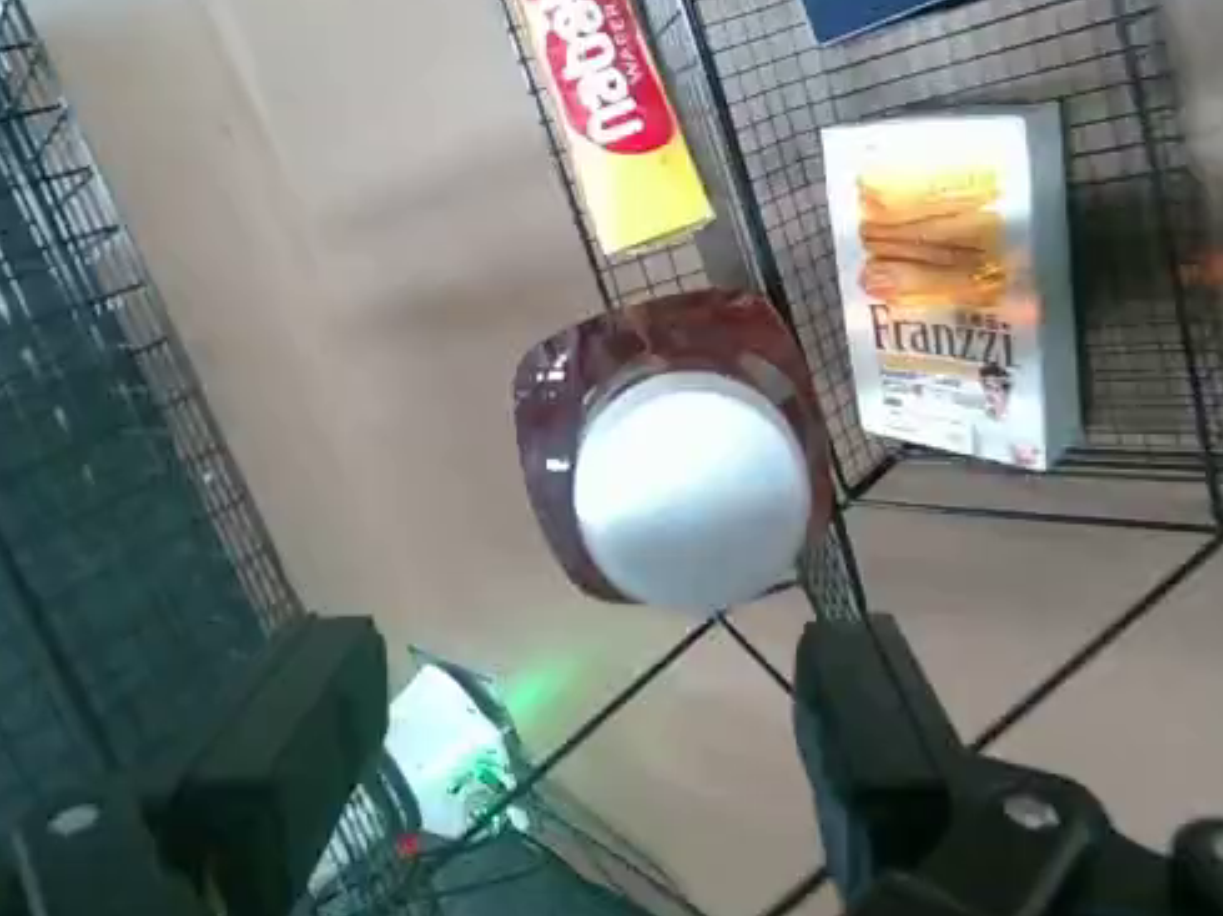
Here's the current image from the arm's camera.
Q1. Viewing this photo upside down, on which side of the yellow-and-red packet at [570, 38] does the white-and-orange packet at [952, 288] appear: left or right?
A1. left

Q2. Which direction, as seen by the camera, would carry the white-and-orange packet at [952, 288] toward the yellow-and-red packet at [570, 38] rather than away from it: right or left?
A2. left

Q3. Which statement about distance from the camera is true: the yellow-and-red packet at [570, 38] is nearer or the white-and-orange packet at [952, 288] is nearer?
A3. the yellow-and-red packet is nearer

